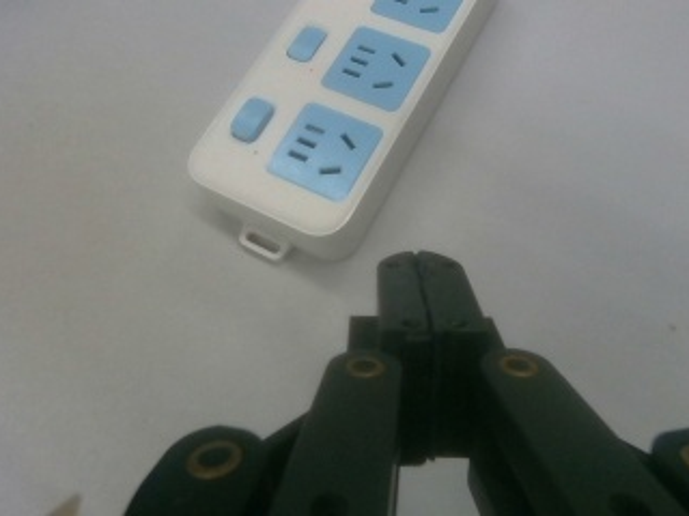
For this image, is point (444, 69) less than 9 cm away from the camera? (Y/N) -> N
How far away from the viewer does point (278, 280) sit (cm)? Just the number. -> 19.2
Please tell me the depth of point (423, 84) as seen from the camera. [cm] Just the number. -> 18.0
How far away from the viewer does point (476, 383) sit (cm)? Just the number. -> 7.3
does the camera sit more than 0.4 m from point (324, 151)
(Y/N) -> N
